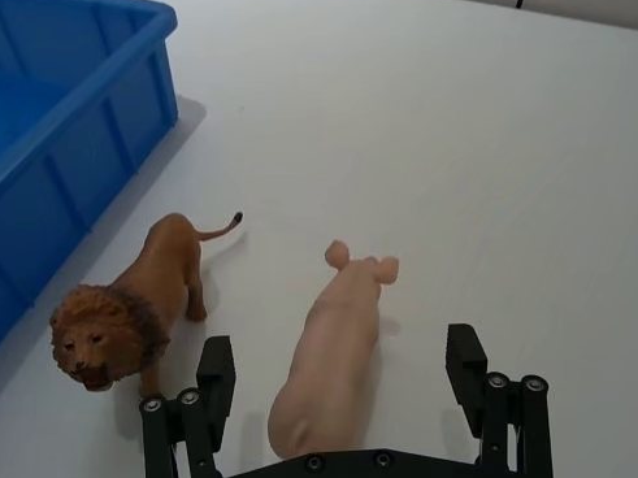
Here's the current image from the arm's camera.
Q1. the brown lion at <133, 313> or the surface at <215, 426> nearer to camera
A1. surface at <215, 426>

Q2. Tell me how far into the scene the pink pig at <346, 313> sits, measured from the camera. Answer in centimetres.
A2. 20.6

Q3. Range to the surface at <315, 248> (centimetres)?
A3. 26.9

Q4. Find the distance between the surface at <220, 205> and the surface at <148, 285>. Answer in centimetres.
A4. 10.6

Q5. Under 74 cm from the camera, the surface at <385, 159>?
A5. Yep

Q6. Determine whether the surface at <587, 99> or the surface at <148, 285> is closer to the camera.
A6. surface at <148, 285>

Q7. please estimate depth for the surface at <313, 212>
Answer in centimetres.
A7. 28.6

